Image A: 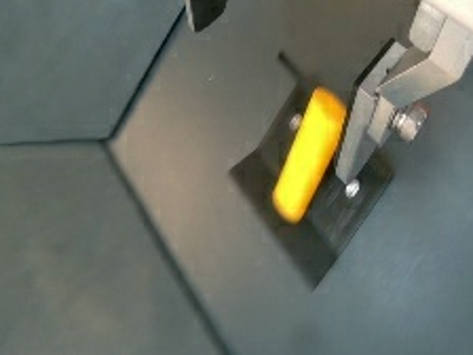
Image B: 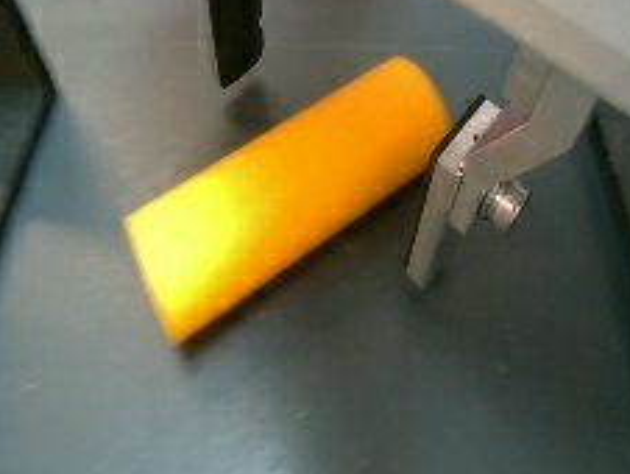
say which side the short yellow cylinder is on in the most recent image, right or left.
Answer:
Left.
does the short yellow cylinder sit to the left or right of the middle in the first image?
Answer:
Right.
